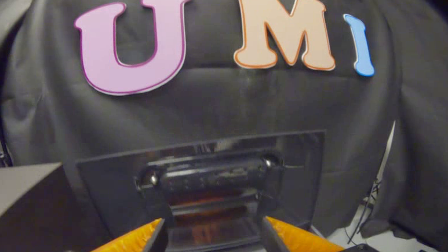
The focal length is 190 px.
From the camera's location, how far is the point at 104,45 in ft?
1.071

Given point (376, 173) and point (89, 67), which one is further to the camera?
point (376, 173)

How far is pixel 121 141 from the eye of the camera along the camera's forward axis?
1.299 feet

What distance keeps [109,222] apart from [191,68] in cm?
37.9

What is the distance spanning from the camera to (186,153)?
0.214 metres

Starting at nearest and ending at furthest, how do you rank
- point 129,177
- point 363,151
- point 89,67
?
point 129,177 < point 89,67 < point 363,151

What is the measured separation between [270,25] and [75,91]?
0.513 metres

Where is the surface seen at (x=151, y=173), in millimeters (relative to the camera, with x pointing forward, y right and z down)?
(209, -88, 65)

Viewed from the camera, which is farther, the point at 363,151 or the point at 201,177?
the point at 363,151

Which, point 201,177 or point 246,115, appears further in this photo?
point 246,115

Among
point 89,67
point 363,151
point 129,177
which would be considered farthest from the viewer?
point 363,151

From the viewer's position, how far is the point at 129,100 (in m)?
0.384

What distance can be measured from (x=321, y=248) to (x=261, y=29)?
49.9 cm

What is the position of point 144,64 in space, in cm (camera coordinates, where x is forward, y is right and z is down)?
(37.0, -16.8, -15.8)

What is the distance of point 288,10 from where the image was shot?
16.77 inches

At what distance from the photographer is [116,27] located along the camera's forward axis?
13.10 inches

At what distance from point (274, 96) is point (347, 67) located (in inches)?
13.02

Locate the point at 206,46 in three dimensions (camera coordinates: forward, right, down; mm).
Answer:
(401, -39, -210)

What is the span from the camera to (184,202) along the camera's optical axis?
0.227 m

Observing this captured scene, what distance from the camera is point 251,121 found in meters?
0.473

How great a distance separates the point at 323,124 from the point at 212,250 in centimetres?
49.8

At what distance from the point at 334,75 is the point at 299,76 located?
148mm

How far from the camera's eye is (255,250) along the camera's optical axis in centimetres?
25.5
